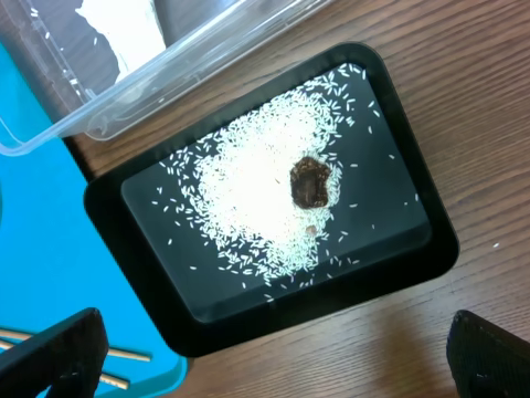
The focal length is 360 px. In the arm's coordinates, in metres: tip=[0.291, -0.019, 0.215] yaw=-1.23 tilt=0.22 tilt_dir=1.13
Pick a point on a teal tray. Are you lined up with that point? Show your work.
Teal tray: at (24, 275)
Spot straight below the gripper: (316, 168)
Error right in the image ≈ -0.320 m
Error up in the image ≈ -0.136 m
Image right, in the arm's axes = (cos(yaw), sin(yaw)) = (cos(-1.23), sin(-1.23)) = (0.334, -0.942)
Image up, in the arm's axes = (-sin(yaw), cos(yaw)) = (0.942, 0.334)
Move = error right · image right + error up · image up = -0.320 · (0.334, -0.942) + (-0.136) · (0.942, 0.334) = (-0.235, 0.256) m
Goal = tip + move = (0.291, -0.019) + (-0.235, 0.256) = (0.056, 0.237) m
Length of the move = √((-0.235)² + 0.256²) = 0.348 m
Lined up (within 0.02 m)? 0.348 ≥ 0.02, so no
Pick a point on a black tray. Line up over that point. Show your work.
Black tray: at (410, 260)
Spot straight below the gripper: (316, 168)
Error right in the image ≈ 0.084 m
Error up in the image ≈ -0.078 m
Image right, in the arm's axes = (cos(yaw), sin(yaw)) = (cos(-1.23), sin(-1.23)) = (0.334, -0.942)
Image up, in the arm's axes = (-sin(yaw), cos(yaw)) = (0.942, 0.334)
Move = error right · image right + error up · image up = 0.084 · (0.334, -0.942) + (-0.078) · (0.942, 0.334) = (-0.045, -0.105) m
Goal = tip + move = (0.291, -0.019) + (-0.045, -0.105) = (0.246, -0.124) m
Length of the move = √((-0.045)² + (-0.105)²) = 0.114 m
Lined up before the move (within 0.02 m)? 0.114 ≥ 0.02, so no
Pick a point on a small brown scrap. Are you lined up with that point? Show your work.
Small brown scrap: at (309, 181)
Spot straight below the gripper: (316, 168)
Error right in the image ≈ -0.006 m
Error up in the image ≈ -0.013 m
Image right, in the arm's axes = (cos(yaw), sin(yaw)) = (cos(-1.23), sin(-1.23)) = (0.334, -0.942)
Image up, in the arm's axes = (-sin(yaw), cos(yaw)) = (0.942, 0.334)
Move = error right · image right + error up · image up = -0.006 · (0.334, -0.942) + (-0.013) · (0.942, 0.334) = (-0.014, 0.001) m
Goal = tip + move = (0.291, -0.019) + (-0.014, 0.001) = (0.277, -0.018) m
Length of the move = √((-0.014)² + 0.001²) = 0.014 m
Lined up (within 0.02 m)? 0.014 < 0.02, so yes
